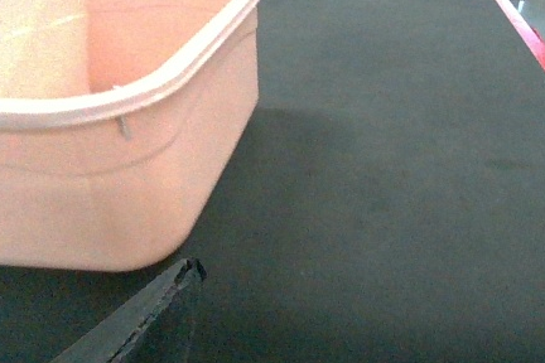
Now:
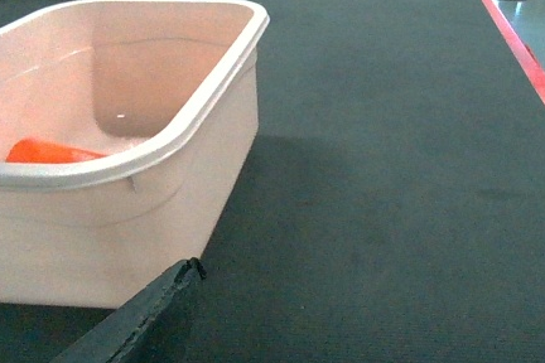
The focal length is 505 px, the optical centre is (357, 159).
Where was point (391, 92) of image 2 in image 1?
[395, 70]
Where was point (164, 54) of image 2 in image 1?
[161, 22]
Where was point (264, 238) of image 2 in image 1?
[263, 206]
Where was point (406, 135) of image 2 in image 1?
[411, 110]
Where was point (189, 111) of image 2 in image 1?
[185, 55]
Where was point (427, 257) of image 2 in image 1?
[434, 225]
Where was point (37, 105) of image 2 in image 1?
[28, 69]
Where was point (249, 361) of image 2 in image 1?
[246, 326]
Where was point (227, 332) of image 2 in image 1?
[223, 297]
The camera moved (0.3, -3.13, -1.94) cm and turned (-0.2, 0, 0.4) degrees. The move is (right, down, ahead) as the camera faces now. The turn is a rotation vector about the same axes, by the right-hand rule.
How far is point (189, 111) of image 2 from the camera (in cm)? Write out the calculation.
In image 1: (185, 55)
Lens distortion: small
With the camera's turn undone = (185, 55) rotated by (0.2, 0, -0.4) degrees = (184, 54)
Disparity in y = 54 - 111 = -57 px
Pixels from centre = 54 - 159 = -105 px
Depth = (focal length * move down - pixels from centre * move ahead) / disparity = (505 * (-3.13) - (-105) * (-1.94)) / (-57) = (-1580.65 - 203.7) / (-57) = -1784.35 / (-57) = 31.3 cm
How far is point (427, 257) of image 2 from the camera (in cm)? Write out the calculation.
In image 1: (434, 225)
Lens distortion: small
With the camera's turn undone = (434, 225) rotated by (0.2, 0, -0.4) degrees = (434, 223)
Disparity in y = 223 - 257 = -34 px
Pixels from centre = 223 - 159 = 64 px
Depth = (focal length * move down - pixels from centre * move ahead) / disparity = (505 * (-3.13) - 64 * (-1.94)) / (-34) = (-1580.65 - (-124.16)) / (-34) = -1456.49 / (-34) = 42.8 cm
